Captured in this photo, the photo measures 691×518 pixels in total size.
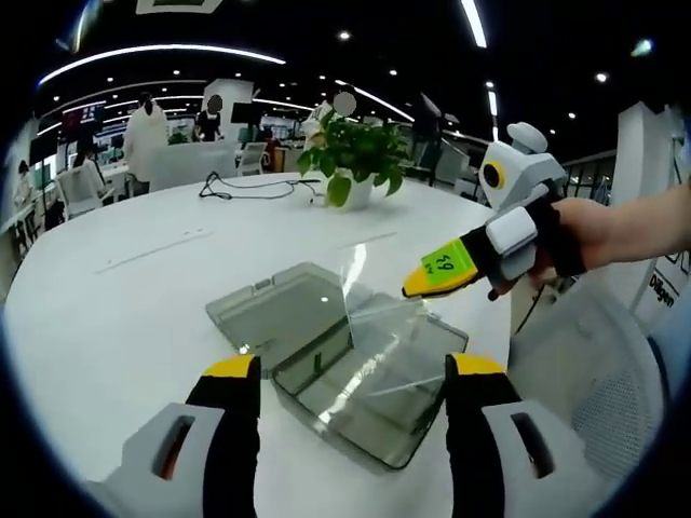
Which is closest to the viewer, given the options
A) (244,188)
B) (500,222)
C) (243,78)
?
(500,222)

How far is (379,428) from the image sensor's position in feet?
0.496

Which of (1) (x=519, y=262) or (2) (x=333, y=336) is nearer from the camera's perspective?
(1) (x=519, y=262)

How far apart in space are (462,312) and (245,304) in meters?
0.304

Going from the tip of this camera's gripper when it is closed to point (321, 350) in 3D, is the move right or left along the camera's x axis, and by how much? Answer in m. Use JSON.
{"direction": "left", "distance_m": 0.030}

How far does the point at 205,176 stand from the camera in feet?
2.928

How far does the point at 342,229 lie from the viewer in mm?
542

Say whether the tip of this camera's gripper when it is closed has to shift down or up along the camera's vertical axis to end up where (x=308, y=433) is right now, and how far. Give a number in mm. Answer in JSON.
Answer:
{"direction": "down", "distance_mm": 83}

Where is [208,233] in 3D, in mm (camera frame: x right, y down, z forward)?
(-301, -50, 414)

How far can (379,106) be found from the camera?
4475 millimetres

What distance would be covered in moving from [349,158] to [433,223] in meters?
0.352

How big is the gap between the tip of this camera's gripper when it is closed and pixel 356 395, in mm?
94

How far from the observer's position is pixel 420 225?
0.680 meters

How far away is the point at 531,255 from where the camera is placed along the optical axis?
0.393 ft

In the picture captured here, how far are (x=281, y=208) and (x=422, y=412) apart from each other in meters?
0.589

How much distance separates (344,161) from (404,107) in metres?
5.088

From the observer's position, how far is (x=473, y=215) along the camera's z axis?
3.404 feet

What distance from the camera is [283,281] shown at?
0.279 meters

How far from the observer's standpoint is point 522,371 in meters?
0.220

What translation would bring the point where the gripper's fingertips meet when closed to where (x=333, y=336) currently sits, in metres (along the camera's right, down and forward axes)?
(-0.020, 0.014, 0.086)

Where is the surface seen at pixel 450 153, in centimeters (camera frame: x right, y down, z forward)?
(239.0, -248.2, 467.8)

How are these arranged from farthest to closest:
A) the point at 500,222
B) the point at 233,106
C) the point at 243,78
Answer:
the point at 243,78, the point at 233,106, the point at 500,222

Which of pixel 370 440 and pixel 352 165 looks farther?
pixel 352 165

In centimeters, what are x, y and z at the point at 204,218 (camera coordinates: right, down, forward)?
(-36.6, -9.7, 48.0)

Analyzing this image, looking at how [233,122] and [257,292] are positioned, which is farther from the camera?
[233,122]

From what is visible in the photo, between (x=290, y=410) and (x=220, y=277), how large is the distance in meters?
0.225

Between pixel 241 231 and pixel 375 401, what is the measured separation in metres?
0.419
